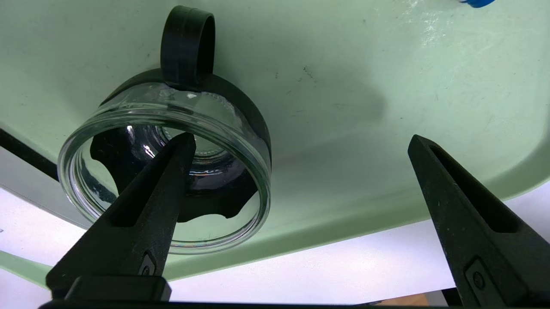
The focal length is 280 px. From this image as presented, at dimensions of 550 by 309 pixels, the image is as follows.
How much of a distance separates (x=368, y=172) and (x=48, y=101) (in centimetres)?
17.3

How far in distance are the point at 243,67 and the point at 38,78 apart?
0.318 ft

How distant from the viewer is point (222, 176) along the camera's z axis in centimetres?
12.4

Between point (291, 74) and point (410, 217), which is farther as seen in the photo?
point (410, 217)

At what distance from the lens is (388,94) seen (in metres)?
0.131

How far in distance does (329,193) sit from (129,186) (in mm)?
120

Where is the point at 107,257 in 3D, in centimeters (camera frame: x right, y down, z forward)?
(-3.8, 2.3, 6.3)

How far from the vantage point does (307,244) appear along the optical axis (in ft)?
0.637

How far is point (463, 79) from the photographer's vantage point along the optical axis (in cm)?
12.6

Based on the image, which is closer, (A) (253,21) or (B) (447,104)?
(A) (253,21)

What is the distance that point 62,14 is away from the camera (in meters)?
0.112

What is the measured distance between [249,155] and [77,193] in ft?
0.209

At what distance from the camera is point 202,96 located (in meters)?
0.089

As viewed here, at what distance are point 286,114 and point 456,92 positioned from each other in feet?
0.265

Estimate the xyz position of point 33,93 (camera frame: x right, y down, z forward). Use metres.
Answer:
(-0.119, -0.031, 0.135)

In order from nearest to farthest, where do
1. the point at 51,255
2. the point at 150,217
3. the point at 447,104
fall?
1. the point at 150,217
2. the point at 447,104
3. the point at 51,255

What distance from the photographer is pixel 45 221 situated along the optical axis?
14.9 cm

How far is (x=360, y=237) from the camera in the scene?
0.206 metres

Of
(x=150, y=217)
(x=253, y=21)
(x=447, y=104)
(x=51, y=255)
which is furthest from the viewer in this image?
(x=51, y=255)

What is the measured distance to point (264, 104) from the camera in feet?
0.446

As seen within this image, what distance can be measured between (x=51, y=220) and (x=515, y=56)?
9.40 inches

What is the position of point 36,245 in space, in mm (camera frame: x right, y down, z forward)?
(-144, 53, 165)

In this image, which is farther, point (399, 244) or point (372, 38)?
point (399, 244)
